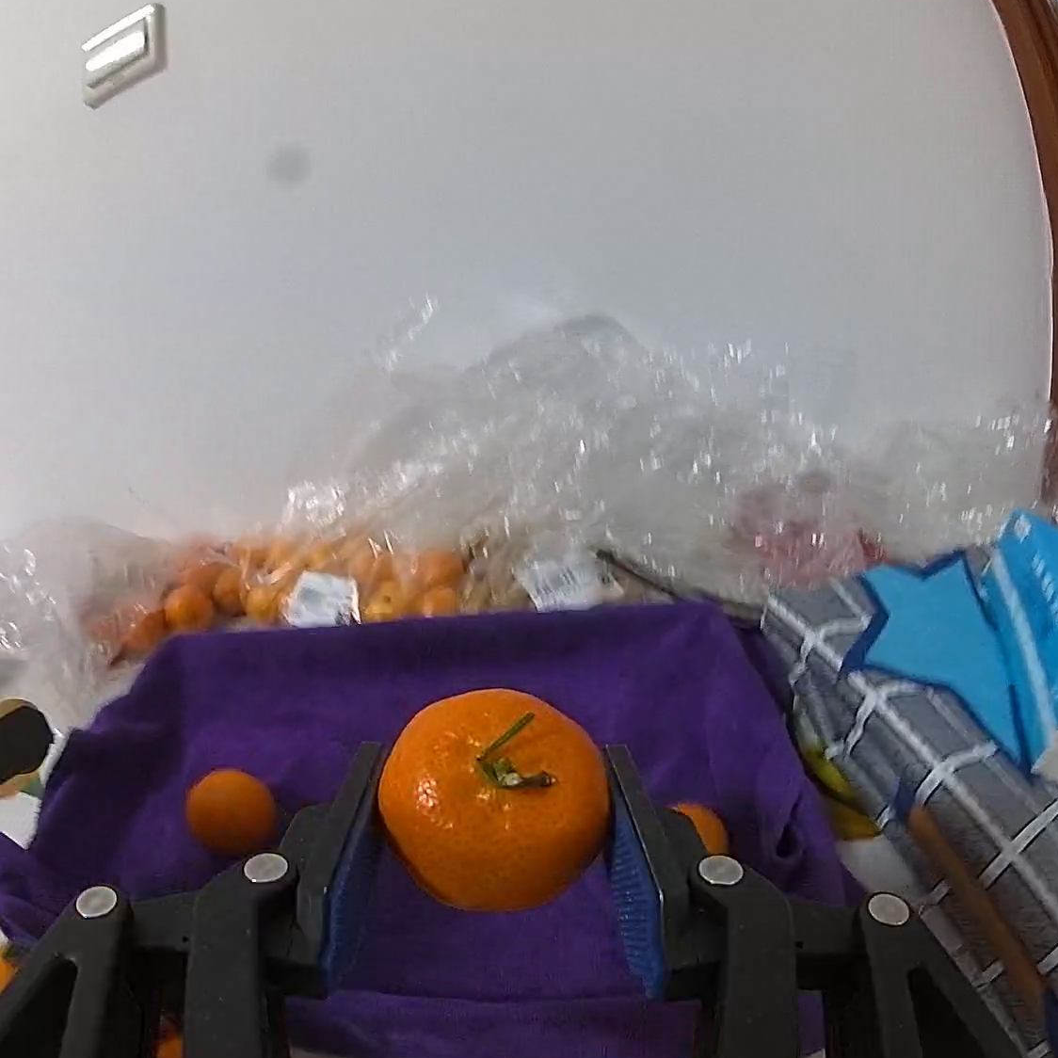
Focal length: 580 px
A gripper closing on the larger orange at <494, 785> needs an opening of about 40 mm.
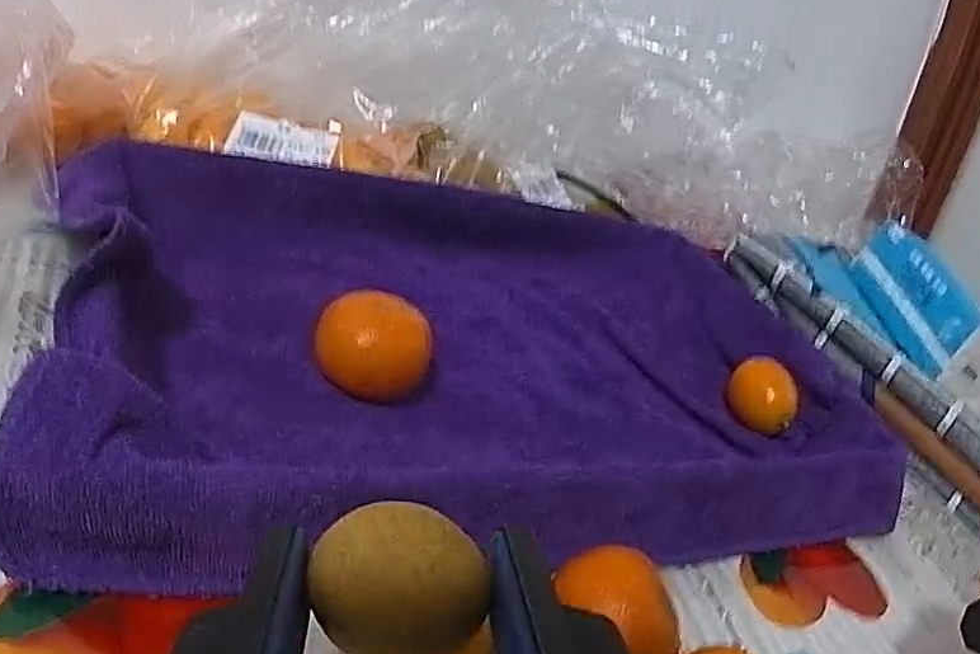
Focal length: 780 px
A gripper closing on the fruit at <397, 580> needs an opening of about 27 mm.
